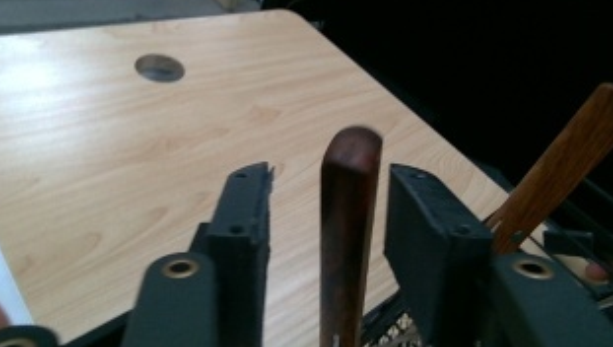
<question>distance from camera to the lighter wooden handle seen at x=570, y=160? Give it in centimetres. Tell me briefly.</question>
<answer>14.9 centimeters from the camera.</answer>
<question>How far apart are the lighter wooden handle seen at x=570, y=160 and the dark wooden handle seen at x=347, y=235 in real space, point to point? Give it in centimetres. Tell me briefly.</question>
<answer>Best guess: 10.1 centimeters.</answer>
<question>Could you figure out which of the point at x=308, y=288 and the dark wooden handle seen at x=347, y=235 is farther away? Tell me briefly.</question>
<answer>That's the point at x=308, y=288.</answer>
<question>Based on this photo, what's the distance between the point at x=257, y=113 and the point at x=105, y=257? Give it in centimetres. Tell me briefly.</question>
<answer>Roughly 20.8 centimeters.</answer>
<question>What's the 3D distance the point at x=129, y=140 to the point at x=308, y=288? Give it in centimetres. Tell me briefly.</question>
<answer>Roughly 19.0 centimeters in a straight line.</answer>
